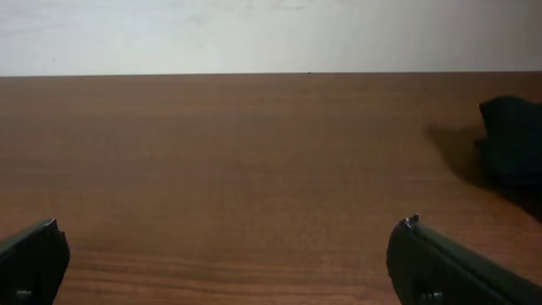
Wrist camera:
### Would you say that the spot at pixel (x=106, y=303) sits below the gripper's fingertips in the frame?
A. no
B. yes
B

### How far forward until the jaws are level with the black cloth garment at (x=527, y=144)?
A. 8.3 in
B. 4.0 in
A

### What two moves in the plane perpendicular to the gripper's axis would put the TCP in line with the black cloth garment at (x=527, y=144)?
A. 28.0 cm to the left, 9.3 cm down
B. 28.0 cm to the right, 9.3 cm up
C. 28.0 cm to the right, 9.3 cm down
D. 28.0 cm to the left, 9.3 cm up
C

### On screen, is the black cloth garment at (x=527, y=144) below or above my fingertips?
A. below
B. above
B

